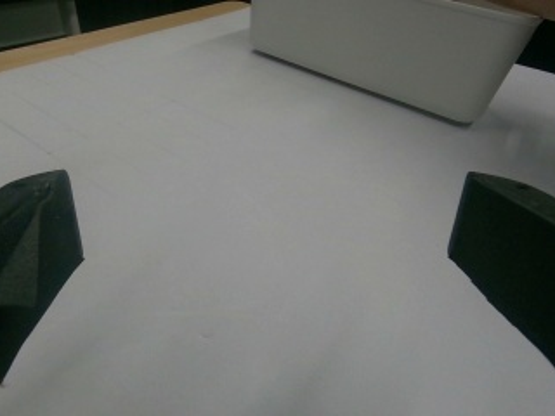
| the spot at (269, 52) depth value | 42.4 cm |
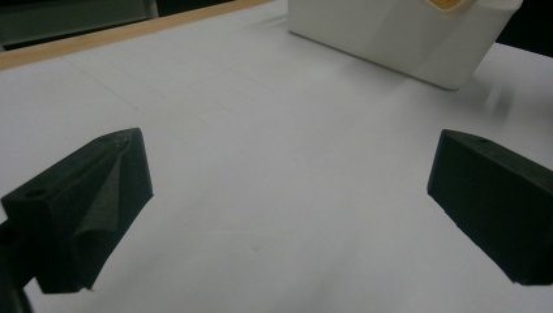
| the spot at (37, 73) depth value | 29.3 cm |
